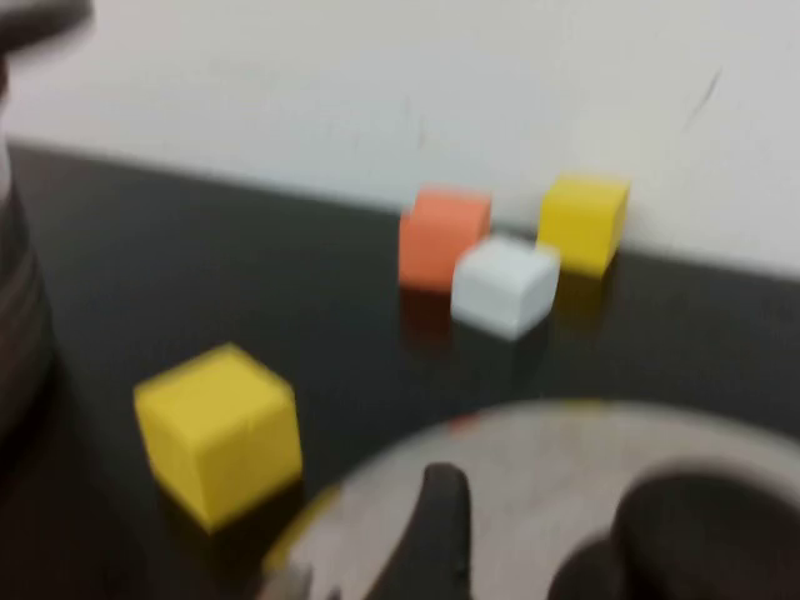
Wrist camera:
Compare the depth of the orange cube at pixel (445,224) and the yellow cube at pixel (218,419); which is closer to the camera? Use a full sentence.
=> The nearer to the camera, of the orange cube at pixel (445,224) and the yellow cube at pixel (218,419), is the yellow cube.
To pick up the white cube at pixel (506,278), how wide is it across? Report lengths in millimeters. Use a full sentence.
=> A grasp on the white cube at pixel (506,278) requires a jaw opening of about 46 mm.
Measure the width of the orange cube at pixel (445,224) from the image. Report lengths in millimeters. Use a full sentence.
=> A grasp on the orange cube at pixel (445,224) requires a jaw opening of about 37 mm.
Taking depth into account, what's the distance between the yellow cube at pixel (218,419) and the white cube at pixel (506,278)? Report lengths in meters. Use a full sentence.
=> Between the yellow cube at pixel (218,419) and the white cube at pixel (506,278), the distance is 0.148 m.
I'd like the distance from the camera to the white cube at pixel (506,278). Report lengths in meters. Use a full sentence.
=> The white cube at pixel (506,278) sits 0.320 m from the camera.
